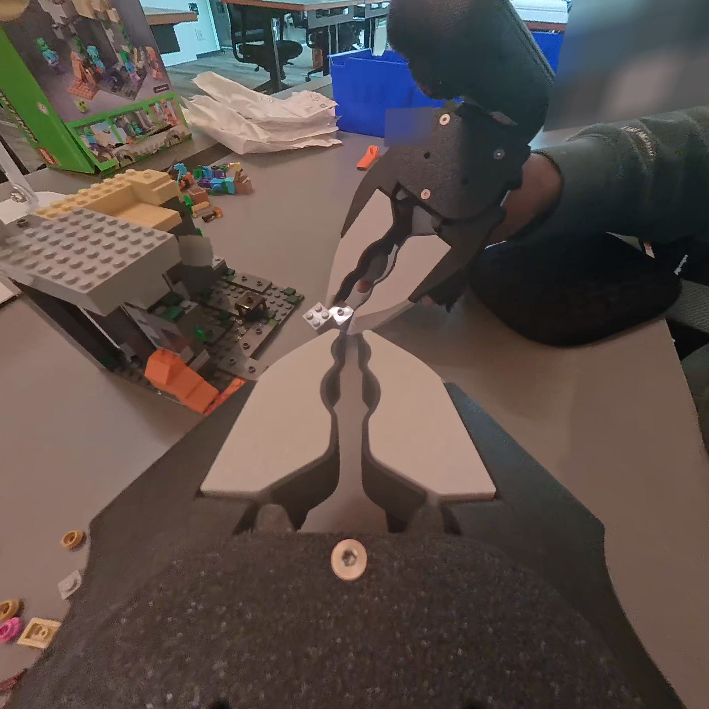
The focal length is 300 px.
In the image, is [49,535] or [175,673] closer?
[175,673]

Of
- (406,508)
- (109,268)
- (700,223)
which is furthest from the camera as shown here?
(700,223)

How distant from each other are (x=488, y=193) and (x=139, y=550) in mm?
204

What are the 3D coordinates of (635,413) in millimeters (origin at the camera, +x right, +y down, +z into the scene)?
(191, 40, 202)

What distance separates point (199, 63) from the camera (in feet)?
13.466

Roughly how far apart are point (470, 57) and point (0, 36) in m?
0.493

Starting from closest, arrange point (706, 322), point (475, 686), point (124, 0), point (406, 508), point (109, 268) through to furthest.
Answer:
point (475, 686) < point (406, 508) < point (109, 268) < point (706, 322) < point (124, 0)

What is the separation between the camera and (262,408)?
3.30 inches

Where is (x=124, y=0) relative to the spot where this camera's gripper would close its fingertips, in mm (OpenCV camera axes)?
(-291, -442, 236)

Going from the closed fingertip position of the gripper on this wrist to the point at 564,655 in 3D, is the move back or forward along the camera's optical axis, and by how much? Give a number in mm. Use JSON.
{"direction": "back", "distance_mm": 104}

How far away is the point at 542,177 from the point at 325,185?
0.929ft

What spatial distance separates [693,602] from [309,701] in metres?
0.209

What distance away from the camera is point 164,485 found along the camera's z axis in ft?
0.207

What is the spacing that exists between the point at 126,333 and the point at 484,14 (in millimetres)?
207

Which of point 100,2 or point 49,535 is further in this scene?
point 100,2

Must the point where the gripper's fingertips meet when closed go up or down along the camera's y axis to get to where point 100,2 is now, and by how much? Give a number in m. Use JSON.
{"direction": "up", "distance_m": 0.414}

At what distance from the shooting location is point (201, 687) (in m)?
0.037

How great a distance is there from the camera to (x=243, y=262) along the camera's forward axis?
0.294 meters

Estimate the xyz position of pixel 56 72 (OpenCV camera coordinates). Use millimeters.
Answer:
(-337, -319, 337)

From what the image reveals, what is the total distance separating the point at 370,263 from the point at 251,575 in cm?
22.1

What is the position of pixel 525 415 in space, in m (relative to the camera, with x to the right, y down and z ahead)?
(0.114, 0.041, 0.199)

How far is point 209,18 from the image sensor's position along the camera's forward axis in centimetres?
439.7

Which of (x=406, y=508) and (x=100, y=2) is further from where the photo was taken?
(x=100, y=2)

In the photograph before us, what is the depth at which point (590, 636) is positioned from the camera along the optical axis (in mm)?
42

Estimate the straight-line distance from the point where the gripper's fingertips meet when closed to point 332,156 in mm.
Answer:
452

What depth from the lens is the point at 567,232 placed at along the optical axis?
0.819 ft

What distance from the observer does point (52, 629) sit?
125mm
